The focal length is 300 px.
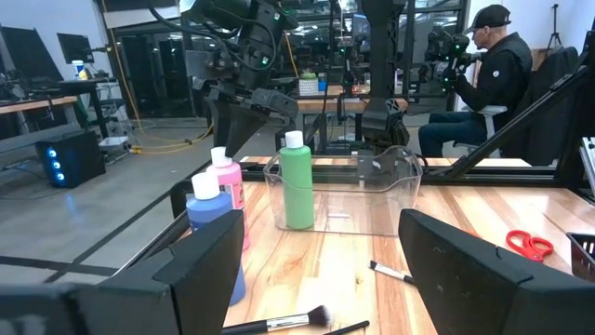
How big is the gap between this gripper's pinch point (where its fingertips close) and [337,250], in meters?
0.368

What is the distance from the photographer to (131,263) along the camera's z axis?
423mm

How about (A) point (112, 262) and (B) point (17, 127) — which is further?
(B) point (17, 127)

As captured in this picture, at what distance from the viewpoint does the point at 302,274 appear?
0.415 metres

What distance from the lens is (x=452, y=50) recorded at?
1.732m

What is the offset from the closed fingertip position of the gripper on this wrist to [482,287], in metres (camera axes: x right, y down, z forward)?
(0.031, 0.007, -0.043)

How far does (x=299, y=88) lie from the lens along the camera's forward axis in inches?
82.87

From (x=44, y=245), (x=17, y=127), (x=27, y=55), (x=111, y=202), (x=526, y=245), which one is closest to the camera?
(x=526, y=245)

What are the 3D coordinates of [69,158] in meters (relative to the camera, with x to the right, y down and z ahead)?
(-2.245, -0.114, 2.901)

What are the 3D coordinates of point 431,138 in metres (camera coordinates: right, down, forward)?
(0.922, -0.224, 2.094)

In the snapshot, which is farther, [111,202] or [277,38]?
[111,202]

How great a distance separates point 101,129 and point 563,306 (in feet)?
14.554

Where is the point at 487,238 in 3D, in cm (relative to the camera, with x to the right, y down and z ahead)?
(29.4, 10.7, 46.7)

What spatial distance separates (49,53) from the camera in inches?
133.70

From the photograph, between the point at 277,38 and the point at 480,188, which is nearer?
the point at 277,38

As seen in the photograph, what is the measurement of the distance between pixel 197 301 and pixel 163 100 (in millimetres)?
5417

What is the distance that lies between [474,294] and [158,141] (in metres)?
4.589

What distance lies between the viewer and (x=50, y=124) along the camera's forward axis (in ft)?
10.263

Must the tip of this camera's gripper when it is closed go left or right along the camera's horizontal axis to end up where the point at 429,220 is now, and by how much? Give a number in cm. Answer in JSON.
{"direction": "right", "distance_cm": 3.1}

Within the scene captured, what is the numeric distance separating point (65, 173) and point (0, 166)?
24.21 inches

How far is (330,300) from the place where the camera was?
1.203 feet

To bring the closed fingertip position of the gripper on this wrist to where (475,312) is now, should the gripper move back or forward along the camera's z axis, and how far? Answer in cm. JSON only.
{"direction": "back", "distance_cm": 4.0}

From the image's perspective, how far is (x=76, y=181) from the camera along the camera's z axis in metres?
2.979

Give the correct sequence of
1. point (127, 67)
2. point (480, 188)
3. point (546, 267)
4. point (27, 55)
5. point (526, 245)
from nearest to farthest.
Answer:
point (546, 267) < point (526, 245) < point (480, 188) < point (27, 55) < point (127, 67)

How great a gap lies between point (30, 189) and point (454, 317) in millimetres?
3923

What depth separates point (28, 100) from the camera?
2.812m

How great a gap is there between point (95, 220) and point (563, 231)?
2.728 metres
